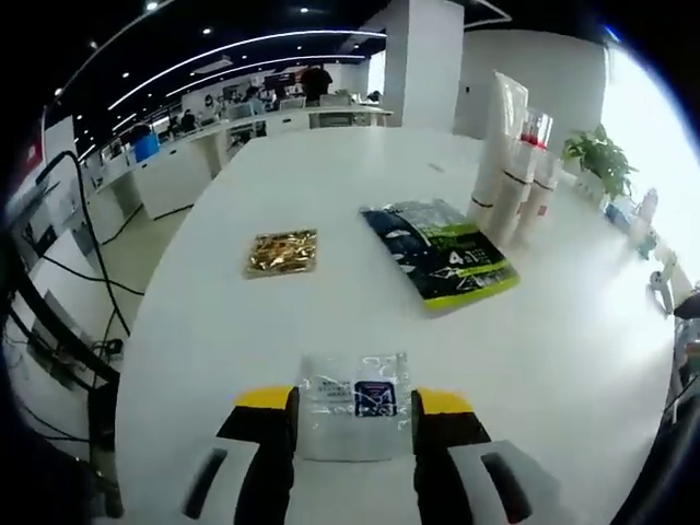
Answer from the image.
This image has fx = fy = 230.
Query: For the spot at pixel (x=478, y=126) and the spot at pixel (x=483, y=232), whose distance to the camera is larger?
Result: the spot at pixel (x=478, y=126)
Query: Which one is deeper in the image, the spot at pixel (x=491, y=356) or the spot at pixel (x=246, y=272)?
Result: the spot at pixel (x=246, y=272)
Query: Give an estimate of the distance between the spot at pixel (x=483, y=232) and the spot at pixel (x=478, y=126). I need it in centimetres.
Result: 323.3 cm
Query: Is the spot at pixel (x=405, y=306) more than 7 cm from where the picture was taken?
Result: yes
Query: How far back from the lens is the spot at pixel (x=179, y=413) (centimetres)?
Result: 9.6 cm
Query: i need the depth for the spot at pixel (x=354, y=412)
I need it in centimetres.
Result: 10.6 cm
Query: In the actual world, the spot at pixel (x=491, y=356) is how far from the spot at pixel (x=405, y=306) (centimetres)?
Result: 7.1 cm
